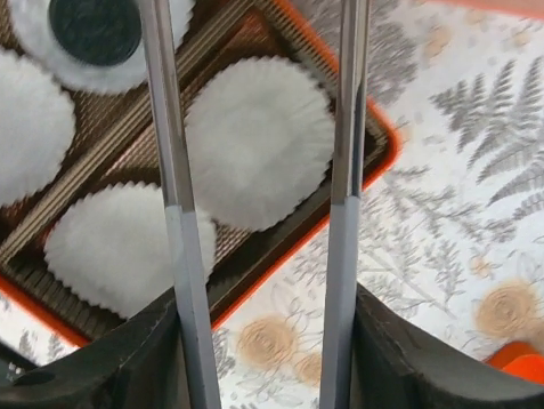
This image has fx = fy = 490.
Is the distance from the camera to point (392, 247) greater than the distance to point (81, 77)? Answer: Yes
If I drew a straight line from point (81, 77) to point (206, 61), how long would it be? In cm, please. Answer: 6.7
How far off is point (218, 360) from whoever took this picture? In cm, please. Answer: 33.5
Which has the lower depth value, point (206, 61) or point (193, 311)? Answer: point (193, 311)
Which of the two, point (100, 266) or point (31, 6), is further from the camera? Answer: point (100, 266)
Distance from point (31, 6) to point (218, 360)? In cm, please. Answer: 24.0
